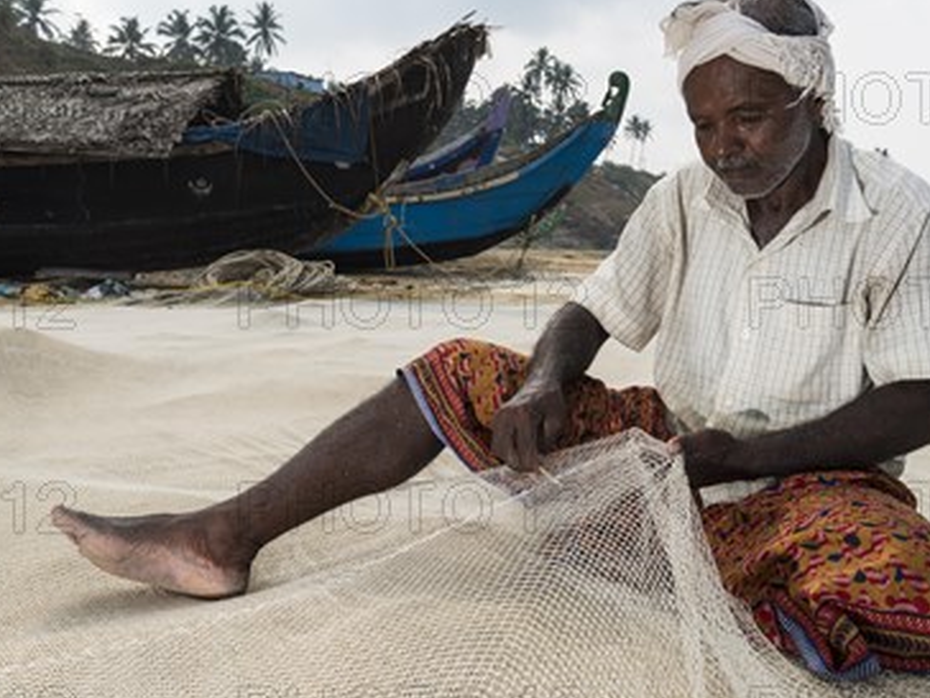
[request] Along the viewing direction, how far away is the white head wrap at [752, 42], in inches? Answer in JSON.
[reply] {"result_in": 49}
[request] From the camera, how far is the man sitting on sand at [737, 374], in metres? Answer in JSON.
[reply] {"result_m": 1.34}
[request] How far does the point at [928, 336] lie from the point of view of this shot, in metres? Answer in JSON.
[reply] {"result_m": 1.21}
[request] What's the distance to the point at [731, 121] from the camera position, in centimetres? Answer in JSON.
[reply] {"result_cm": 128}
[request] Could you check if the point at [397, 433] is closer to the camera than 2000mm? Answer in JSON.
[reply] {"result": true}
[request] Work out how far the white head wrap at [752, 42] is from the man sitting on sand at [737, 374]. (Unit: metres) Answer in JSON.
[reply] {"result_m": 0.40}
